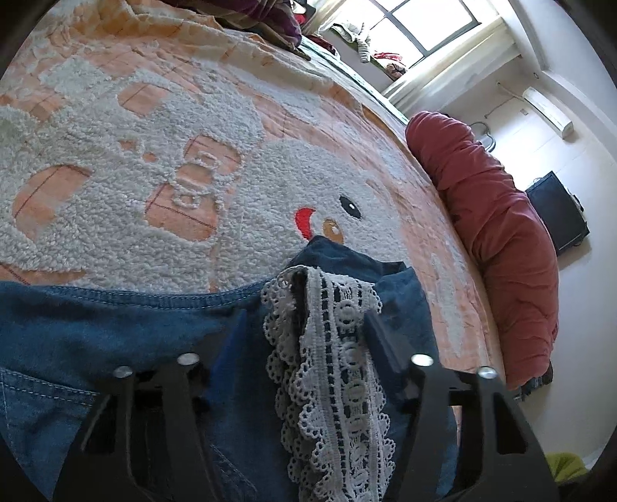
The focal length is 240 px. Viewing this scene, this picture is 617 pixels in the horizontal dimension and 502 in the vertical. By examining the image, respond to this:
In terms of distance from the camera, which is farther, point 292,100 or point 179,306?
point 292,100

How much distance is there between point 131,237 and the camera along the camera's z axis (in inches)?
3.90

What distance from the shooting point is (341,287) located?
11.1 cm

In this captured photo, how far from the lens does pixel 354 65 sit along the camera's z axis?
197.9 cm

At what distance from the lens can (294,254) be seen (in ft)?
0.551

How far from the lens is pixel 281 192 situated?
195 mm

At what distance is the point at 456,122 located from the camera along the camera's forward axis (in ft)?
2.005

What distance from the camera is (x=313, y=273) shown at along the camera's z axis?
0.354ft

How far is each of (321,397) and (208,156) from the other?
0.571ft

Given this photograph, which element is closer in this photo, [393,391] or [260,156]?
[393,391]

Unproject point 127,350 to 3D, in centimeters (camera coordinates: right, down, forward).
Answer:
(-7.0, 3.7, 6.7)

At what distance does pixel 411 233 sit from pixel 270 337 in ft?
1.032

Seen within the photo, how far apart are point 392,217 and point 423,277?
0.321 ft

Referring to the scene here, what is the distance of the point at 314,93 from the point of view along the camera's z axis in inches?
14.88

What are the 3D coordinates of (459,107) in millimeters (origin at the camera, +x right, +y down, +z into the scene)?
(2075, -1978, 2229)

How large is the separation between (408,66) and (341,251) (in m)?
3.281

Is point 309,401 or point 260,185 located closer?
point 309,401

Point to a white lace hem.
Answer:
[331,370]

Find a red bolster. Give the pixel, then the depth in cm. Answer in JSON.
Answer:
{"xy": [497, 231], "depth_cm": 53.3}
